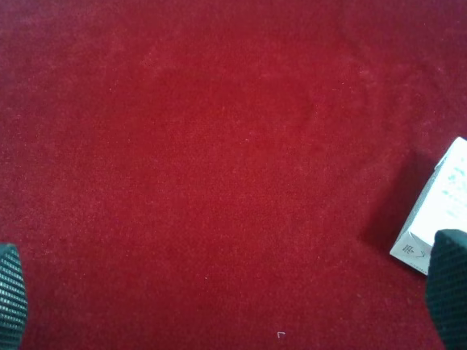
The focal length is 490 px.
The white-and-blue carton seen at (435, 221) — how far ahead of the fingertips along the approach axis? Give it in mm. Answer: 213
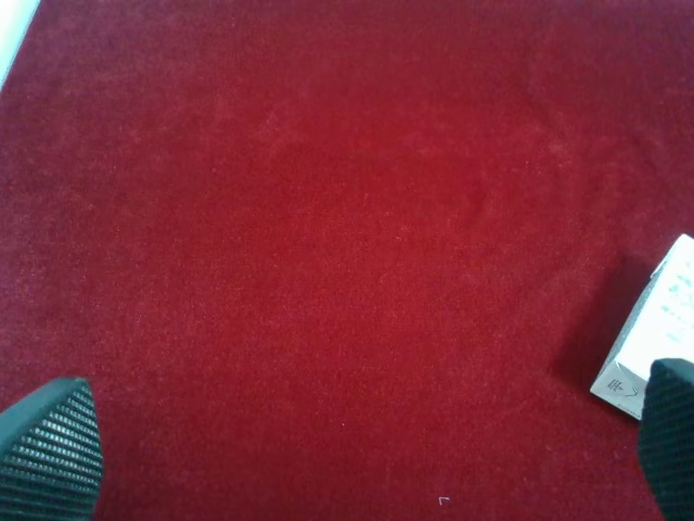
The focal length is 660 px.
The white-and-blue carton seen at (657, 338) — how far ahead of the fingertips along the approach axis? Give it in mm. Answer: 218
